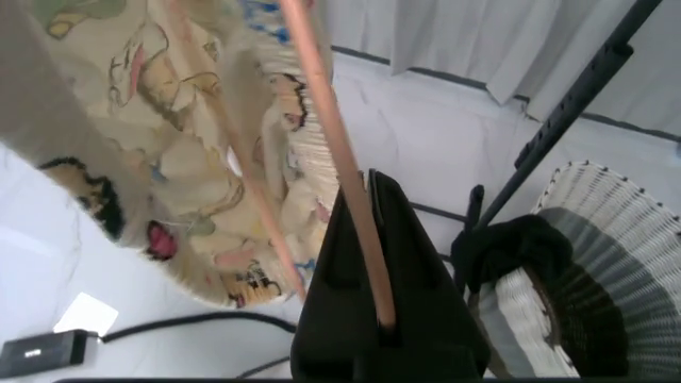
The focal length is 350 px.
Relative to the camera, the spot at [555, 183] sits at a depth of 66.7 cm.
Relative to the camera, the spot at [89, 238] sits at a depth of 113.3 cm.
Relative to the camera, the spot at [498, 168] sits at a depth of 118.2 cm.
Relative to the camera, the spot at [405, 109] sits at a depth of 131.3 cm.
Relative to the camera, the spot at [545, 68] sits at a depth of 111.3 cm.
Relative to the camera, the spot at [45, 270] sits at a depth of 108.9 cm.
